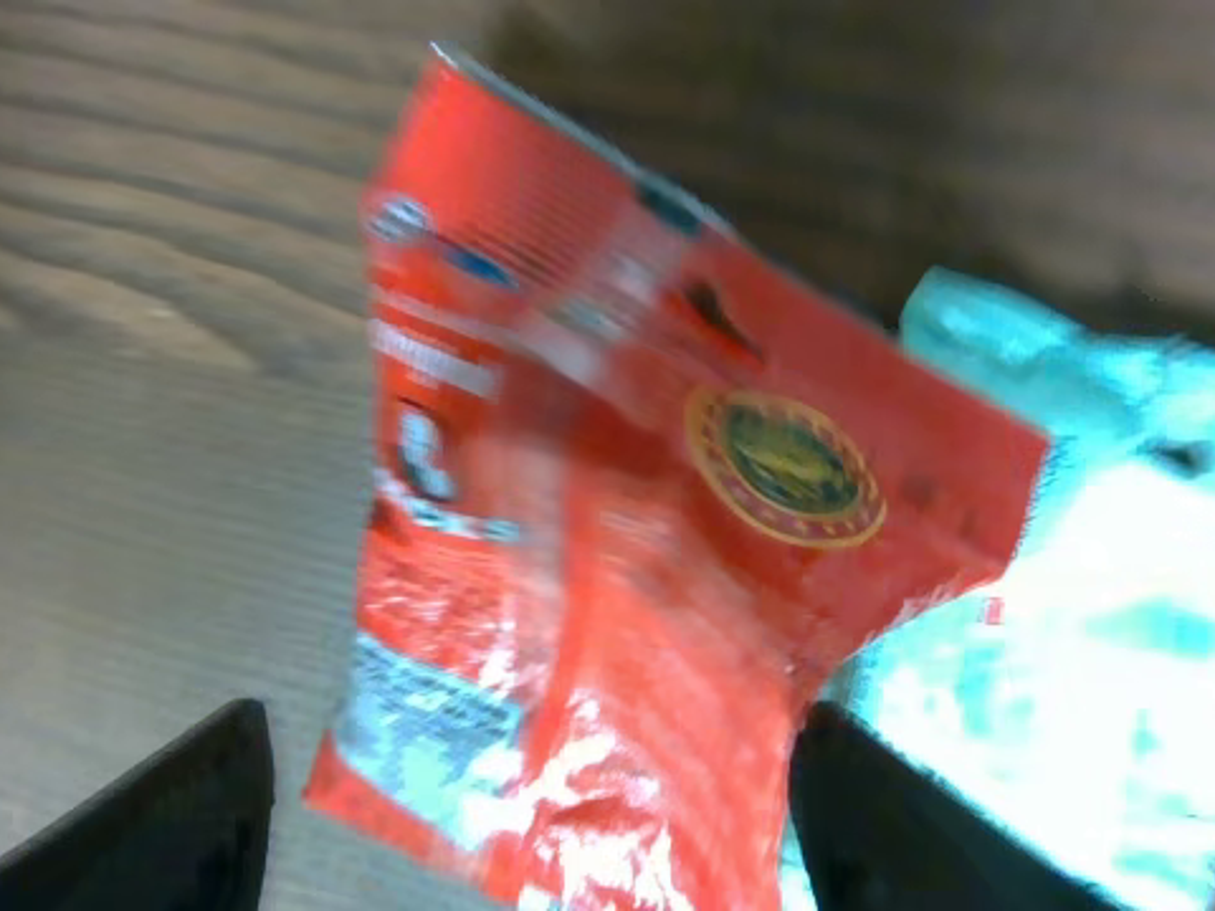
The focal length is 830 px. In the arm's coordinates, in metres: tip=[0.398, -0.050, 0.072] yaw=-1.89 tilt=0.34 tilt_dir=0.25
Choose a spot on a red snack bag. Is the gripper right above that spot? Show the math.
Red snack bag: pixel (583, 365)
Going straight down, the gripper lands at: (590, 554)
Error right in the image: about 0.002 m
Error up in the image: about 0.042 m
Image right, in the arm's axes = (cos(yaw), sin(yaw)) = (cos(-1.89), sin(-1.89)) = (-0.314, -0.949)
Image up, in the arm's axes = (-sin(yaw), cos(yaw)) = (0.949, -0.314)
Move = error right * image right + error up * image up = 0.002 * (-0.314, -0.949) + 0.042 * (0.949, -0.314) = (0.039, -0.015) m
Goal = tip + move = (0.398, -0.050) + (0.039, -0.015) = (0.437, -0.065) m
Length of the move = sqrt(0.039^2 + (-0.015)^2) = 0.042 m
Lined up (within 0.02 m)? 0.042 >= 0.02, so no
